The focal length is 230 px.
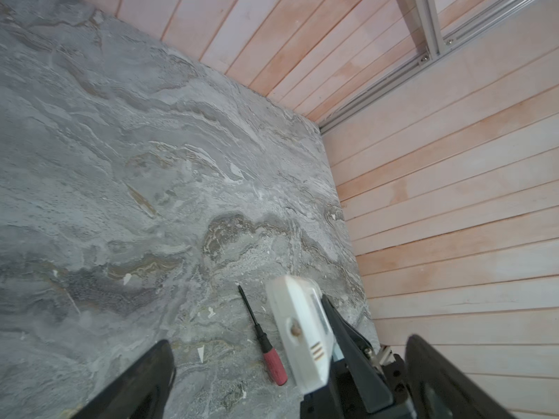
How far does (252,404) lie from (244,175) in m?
0.362

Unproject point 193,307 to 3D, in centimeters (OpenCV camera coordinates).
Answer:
(-11.8, 12.7, 32.6)

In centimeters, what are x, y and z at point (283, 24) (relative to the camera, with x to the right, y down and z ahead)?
(0.9, -35.4, 49.3)

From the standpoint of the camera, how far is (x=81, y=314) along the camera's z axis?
0.244 metres

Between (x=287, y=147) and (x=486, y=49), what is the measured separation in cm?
55.8

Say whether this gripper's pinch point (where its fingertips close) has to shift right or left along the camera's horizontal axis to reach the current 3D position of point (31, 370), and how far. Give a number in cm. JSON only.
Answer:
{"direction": "left", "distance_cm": 22.0}

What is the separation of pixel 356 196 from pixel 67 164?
28.59 inches

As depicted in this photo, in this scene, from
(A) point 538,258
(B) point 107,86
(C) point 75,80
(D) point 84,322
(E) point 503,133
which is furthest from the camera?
(E) point 503,133

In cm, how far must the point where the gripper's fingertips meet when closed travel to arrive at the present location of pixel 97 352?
25.5

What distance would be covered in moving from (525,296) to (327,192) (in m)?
0.537

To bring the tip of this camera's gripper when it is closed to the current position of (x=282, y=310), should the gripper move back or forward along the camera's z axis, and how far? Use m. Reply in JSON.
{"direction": "forward", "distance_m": 0.025}

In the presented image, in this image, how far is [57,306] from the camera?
0.767ft

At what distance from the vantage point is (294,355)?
111 millimetres

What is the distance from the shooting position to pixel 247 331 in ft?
1.230

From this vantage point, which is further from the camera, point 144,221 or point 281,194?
point 281,194

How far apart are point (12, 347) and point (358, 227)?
77.1 cm

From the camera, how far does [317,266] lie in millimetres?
563

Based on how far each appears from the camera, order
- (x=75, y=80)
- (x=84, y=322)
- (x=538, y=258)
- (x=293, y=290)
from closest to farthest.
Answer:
(x=293, y=290)
(x=84, y=322)
(x=75, y=80)
(x=538, y=258)

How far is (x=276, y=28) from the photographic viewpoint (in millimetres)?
497

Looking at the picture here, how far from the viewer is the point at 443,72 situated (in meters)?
0.646

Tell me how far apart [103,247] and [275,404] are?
334mm

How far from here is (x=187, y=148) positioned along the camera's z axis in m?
0.399

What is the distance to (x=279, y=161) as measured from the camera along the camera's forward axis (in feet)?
1.915

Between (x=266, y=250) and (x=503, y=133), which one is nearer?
(x=266, y=250)

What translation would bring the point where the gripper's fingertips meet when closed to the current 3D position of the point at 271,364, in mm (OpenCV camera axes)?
(-15, 179, 279)

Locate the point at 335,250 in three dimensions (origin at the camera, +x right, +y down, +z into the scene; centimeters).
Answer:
(15.9, 10.9, 65.4)
